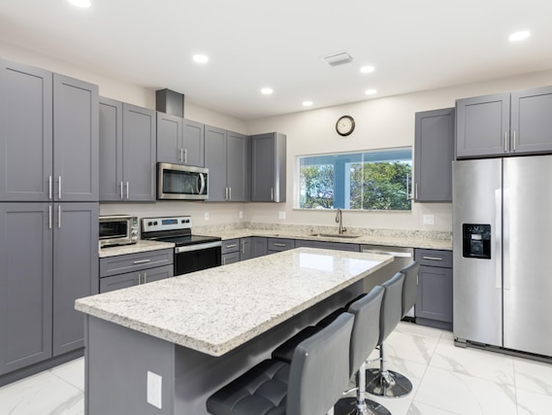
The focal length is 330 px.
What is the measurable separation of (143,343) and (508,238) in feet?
10.0

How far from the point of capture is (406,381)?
8.10 ft

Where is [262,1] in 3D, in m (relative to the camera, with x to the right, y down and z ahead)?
(-0.09, -1.42, 2.26)

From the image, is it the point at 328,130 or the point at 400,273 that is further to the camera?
the point at 328,130

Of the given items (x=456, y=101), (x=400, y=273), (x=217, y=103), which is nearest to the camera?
(x=400, y=273)

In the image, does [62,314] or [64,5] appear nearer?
[64,5]

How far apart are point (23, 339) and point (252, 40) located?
2.99 m

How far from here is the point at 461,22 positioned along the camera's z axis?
2.48 metres

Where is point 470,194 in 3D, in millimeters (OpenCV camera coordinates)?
(1818, -119, 3052)

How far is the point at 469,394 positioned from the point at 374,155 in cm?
299

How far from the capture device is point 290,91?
162 inches

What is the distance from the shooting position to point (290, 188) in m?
5.15

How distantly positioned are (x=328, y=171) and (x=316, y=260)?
2.71 metres

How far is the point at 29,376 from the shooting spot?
258cm

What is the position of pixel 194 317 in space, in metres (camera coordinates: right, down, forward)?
(-0.31, 0.41, 1.24)

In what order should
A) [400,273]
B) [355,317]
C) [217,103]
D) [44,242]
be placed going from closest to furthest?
[355,317], [400,273], [44,242], [217,103]

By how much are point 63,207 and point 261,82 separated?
2411 mm

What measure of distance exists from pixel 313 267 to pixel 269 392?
0.97 metres

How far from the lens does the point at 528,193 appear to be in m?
2.80

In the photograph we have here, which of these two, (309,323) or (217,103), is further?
(217,103)

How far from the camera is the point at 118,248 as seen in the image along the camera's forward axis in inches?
129

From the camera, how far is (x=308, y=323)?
225 centimetres

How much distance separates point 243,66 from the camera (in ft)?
11.0
